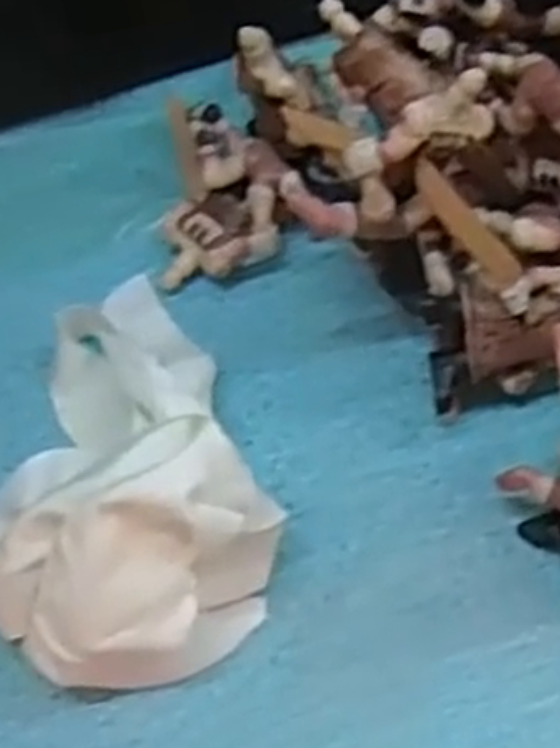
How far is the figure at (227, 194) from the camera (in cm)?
41.1
